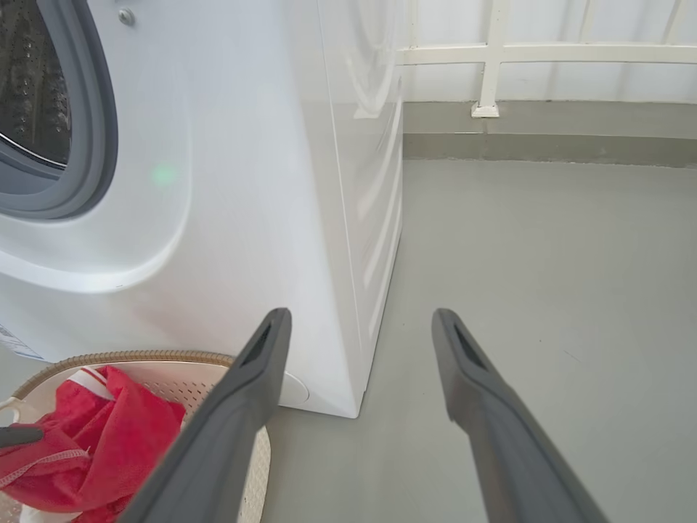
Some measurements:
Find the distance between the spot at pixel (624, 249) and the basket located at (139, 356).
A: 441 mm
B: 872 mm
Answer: B
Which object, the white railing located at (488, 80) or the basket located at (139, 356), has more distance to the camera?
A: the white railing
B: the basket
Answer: A
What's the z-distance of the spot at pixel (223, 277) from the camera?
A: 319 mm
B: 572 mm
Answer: A
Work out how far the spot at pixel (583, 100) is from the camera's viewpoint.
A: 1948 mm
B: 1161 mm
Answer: B
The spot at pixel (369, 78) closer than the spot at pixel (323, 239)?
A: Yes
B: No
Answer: B
